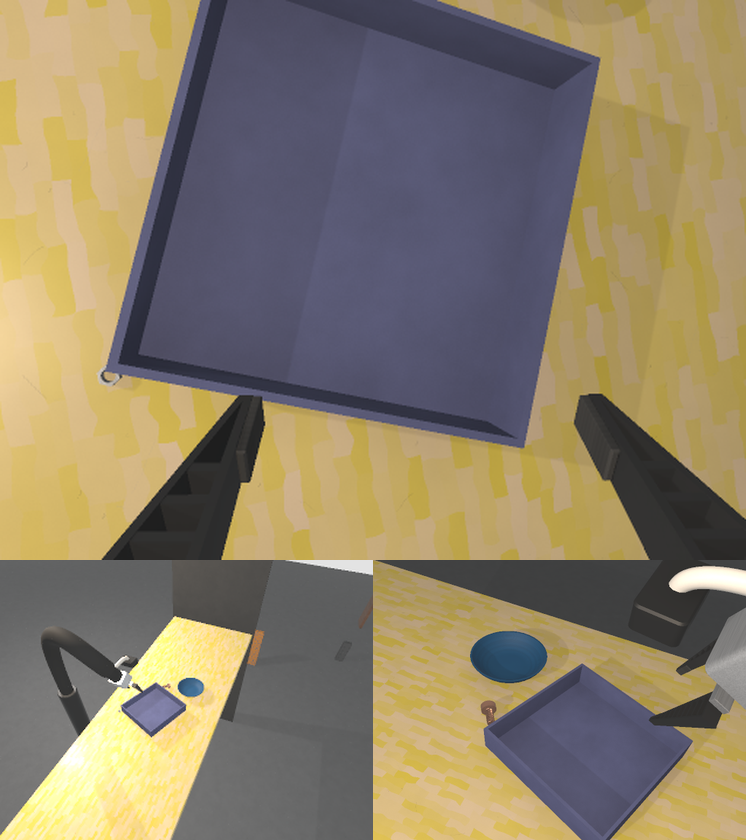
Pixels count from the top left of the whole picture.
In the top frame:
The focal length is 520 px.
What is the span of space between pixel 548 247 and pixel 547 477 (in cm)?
13.9

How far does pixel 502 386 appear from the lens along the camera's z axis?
0.294 metres

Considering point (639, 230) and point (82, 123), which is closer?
point (82, 123)

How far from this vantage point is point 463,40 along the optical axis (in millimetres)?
284

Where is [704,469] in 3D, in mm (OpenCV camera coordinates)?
(211, 121, 333)

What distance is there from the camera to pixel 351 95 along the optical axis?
290mm

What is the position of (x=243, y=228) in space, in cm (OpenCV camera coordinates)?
(-6.8, -2.7, 27.7)

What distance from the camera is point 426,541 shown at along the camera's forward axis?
0.968ft

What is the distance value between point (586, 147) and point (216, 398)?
0.262 metres

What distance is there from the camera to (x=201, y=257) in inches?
10.71

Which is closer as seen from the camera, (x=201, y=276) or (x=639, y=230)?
(x=201, y=276)

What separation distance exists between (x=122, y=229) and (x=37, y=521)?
149mm

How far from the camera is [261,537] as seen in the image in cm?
27.7

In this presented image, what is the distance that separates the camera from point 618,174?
1.070 feet

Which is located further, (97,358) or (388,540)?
(388,540)

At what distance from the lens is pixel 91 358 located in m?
0.263
